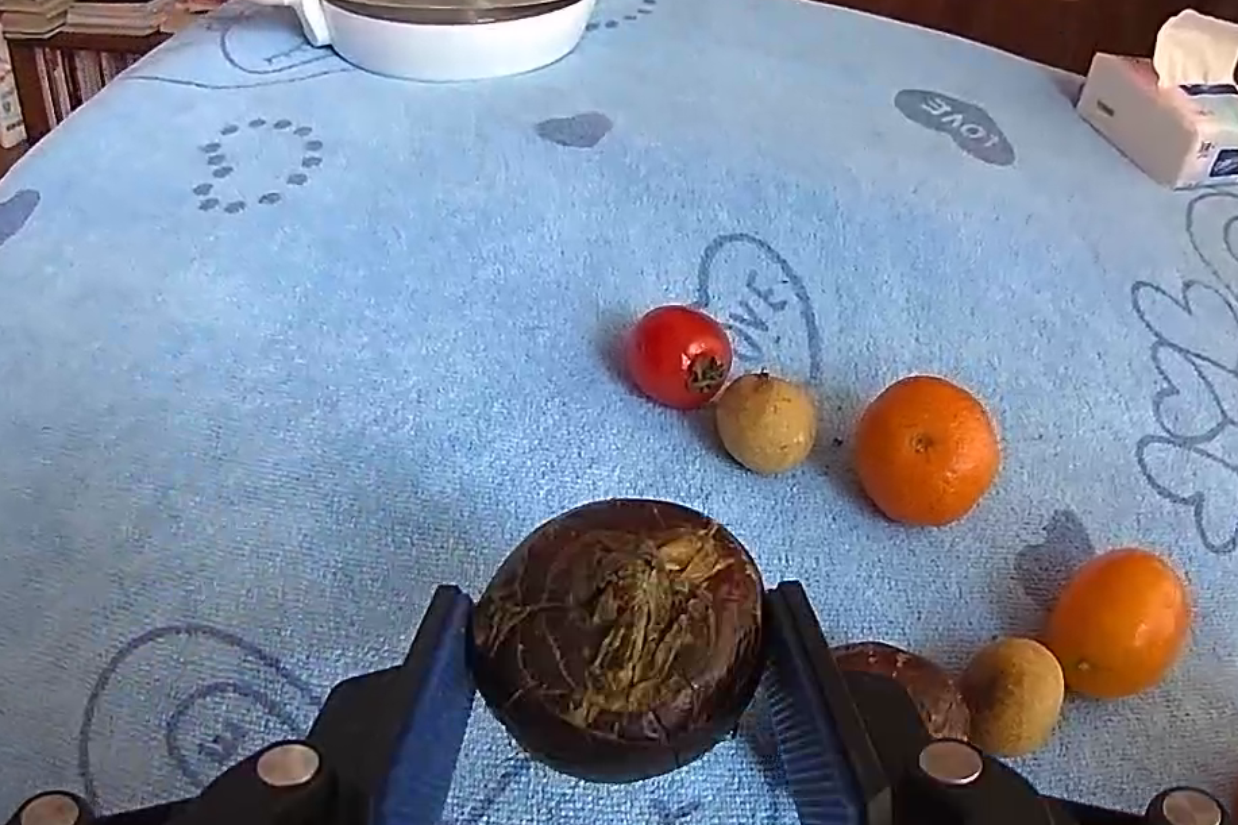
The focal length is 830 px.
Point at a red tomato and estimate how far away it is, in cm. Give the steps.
Pixel: (675, 346)
Opposite edges: (630, 332), (724, 379)
Span in the image = sqrt((724 - 630)^2 + (379 - 332)^2) = 105 px
Physical span: about 2.9 cm
Distance from the camera = focal length * physical span / span in the image = 830 * 2.9 / 105 = 22.9 cm
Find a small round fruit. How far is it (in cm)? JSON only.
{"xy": [1013, 681], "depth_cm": 16.3}
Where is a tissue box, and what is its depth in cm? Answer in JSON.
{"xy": [1184, 138], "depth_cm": 38.6}
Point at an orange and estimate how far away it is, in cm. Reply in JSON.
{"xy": [922, 443], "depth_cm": 20.1}
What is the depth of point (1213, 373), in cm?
28.2
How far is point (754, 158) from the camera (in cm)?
33.9
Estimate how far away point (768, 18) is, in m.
0.465
